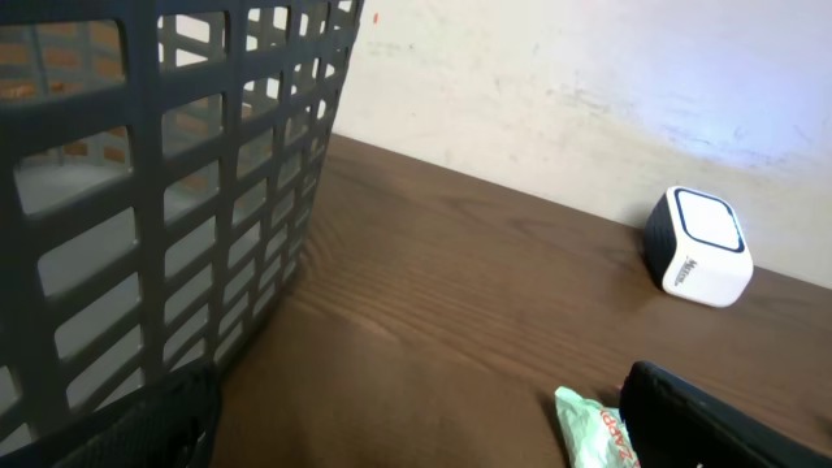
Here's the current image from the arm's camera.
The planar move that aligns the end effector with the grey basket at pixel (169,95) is 6.6 cm left and 5.6 cm up.
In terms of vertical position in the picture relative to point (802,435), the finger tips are further up.
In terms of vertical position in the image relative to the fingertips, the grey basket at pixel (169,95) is further up.
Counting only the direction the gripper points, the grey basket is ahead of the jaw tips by 4.6 cm.
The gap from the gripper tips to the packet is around 22.0 cm.
